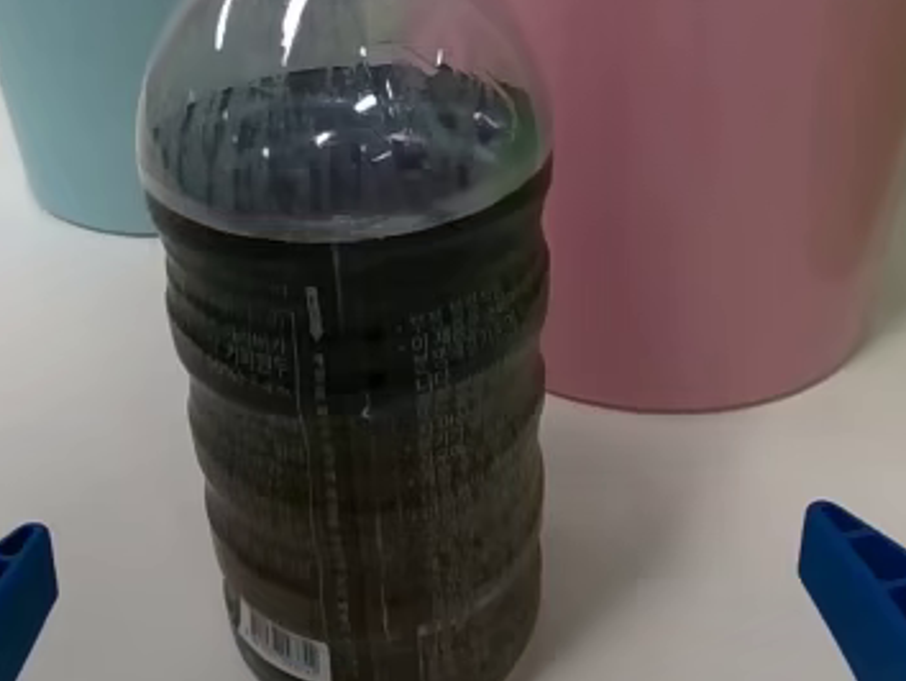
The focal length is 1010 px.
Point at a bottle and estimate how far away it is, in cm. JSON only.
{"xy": [344, 180], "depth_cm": 14.2}
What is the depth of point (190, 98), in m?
0.147
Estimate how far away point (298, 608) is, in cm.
18.6
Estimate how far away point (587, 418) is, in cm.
28.9
